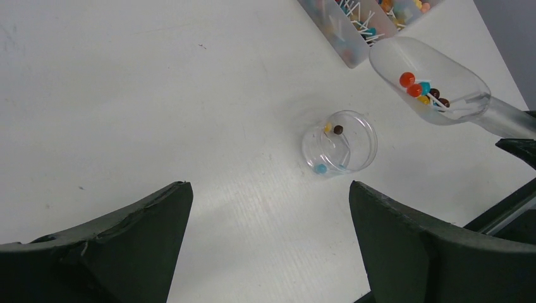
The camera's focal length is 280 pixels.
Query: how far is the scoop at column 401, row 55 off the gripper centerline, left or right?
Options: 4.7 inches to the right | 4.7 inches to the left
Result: 4.7 inches to the right
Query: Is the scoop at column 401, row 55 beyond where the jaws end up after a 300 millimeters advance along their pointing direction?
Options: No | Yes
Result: No
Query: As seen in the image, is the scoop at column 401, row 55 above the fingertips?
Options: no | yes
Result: yes
